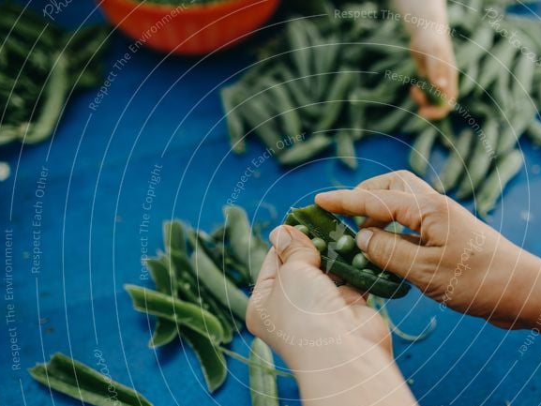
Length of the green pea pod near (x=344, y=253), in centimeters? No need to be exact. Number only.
9

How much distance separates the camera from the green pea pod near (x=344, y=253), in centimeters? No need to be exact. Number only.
63

